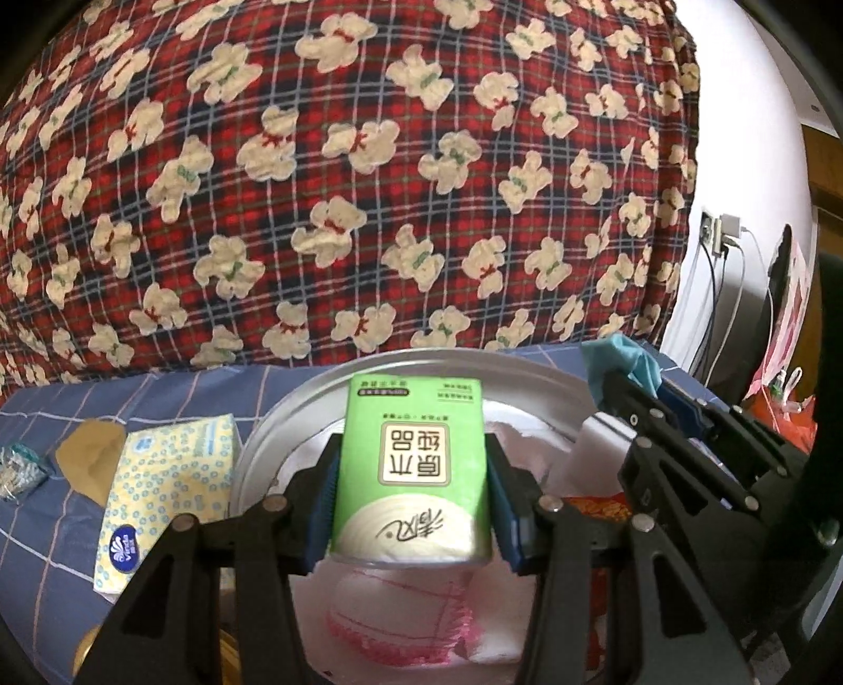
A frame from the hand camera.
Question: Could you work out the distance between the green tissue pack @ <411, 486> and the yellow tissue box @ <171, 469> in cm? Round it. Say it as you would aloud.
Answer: fifteen centimetres

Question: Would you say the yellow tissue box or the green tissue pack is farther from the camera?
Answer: the yellow tissue box

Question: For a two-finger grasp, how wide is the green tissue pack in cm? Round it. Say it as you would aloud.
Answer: five centimetres

